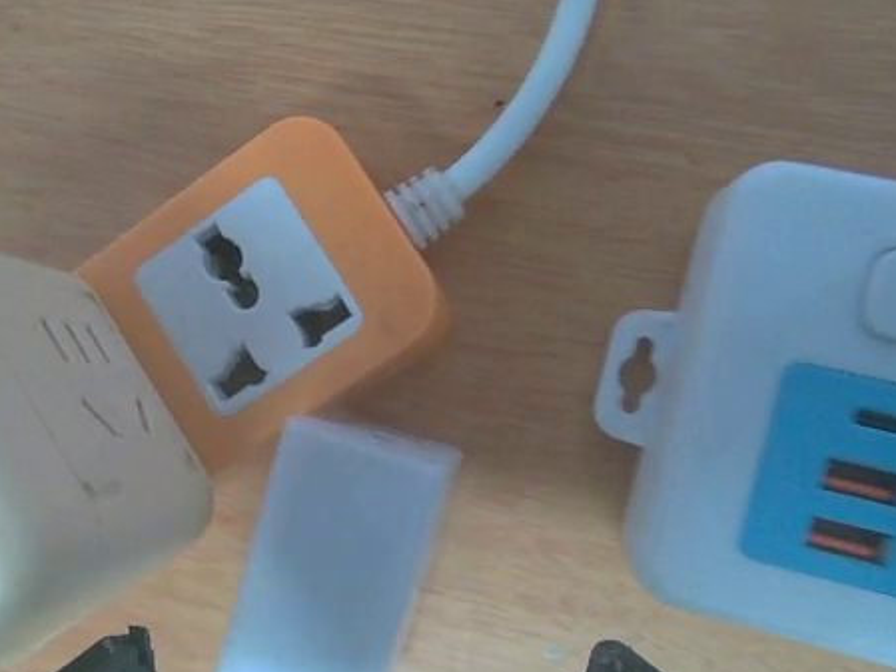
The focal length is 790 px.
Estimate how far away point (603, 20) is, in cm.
16.3
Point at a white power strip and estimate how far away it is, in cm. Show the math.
Pixel: (815, 419)
Edge pixels: (800, 166), (800, 639)
Apparent size = 639 - 166 = 473 px
Physical size: about 7.8 cm
Depth = focal length * physical size / apparent size = 790 * 7.8 / 473 = 13.0 cm
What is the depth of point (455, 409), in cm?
16.8
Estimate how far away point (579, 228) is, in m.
0.16
